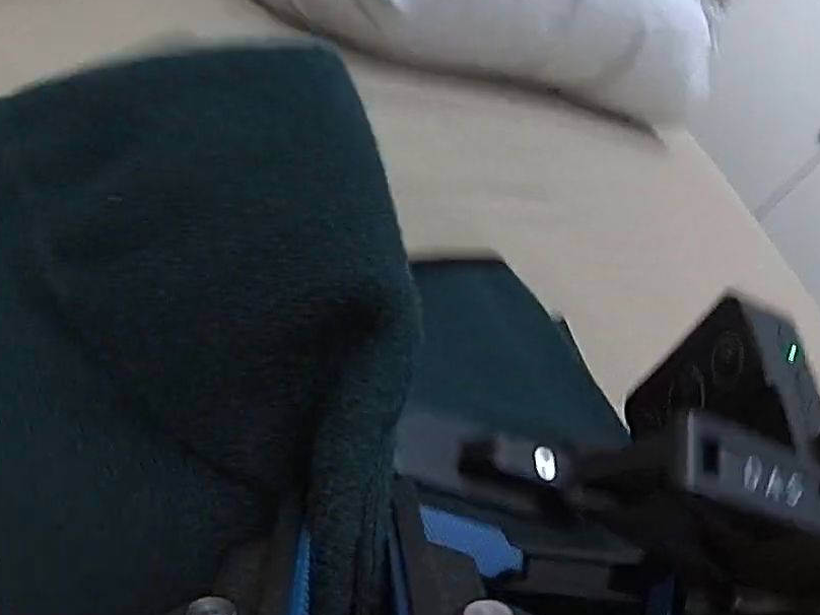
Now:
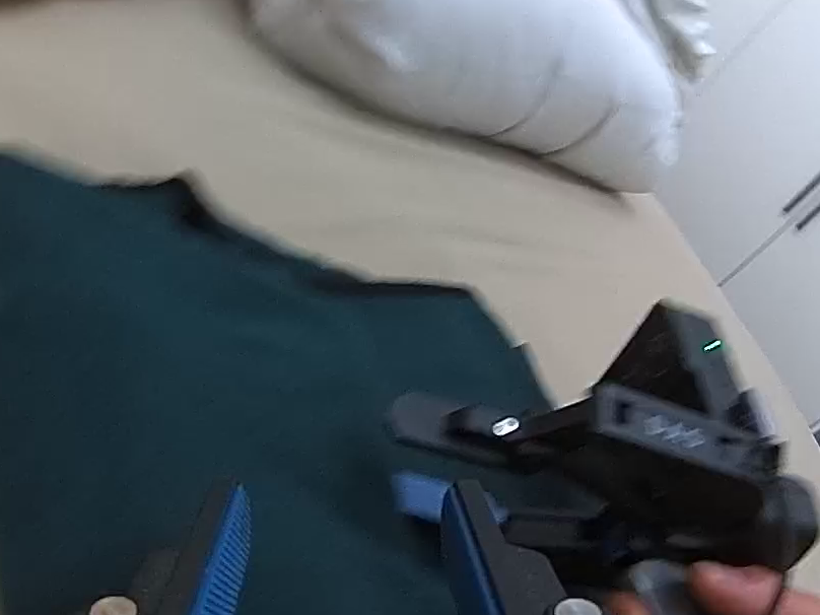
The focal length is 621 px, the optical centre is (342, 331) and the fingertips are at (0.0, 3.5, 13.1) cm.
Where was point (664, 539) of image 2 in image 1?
[729, 603]
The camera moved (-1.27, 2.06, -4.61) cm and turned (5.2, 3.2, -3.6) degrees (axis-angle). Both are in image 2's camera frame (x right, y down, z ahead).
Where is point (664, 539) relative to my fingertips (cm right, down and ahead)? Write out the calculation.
In image 1: (729, 603)
Lens distortion: too large to triangulate
Depth by eye ≈ 23.7 cm
Right of the camera ≈ 14.2 cm
Down from the camera ≈ 9.2 cm
Offset = (right, down, depth) - fingertips = (14.2, 9.2, 23.7) - (0.0, 3.5, 13.1) = (14.2, 5.7, 10.6) cm
Would the fingertips close on that exact spot? no
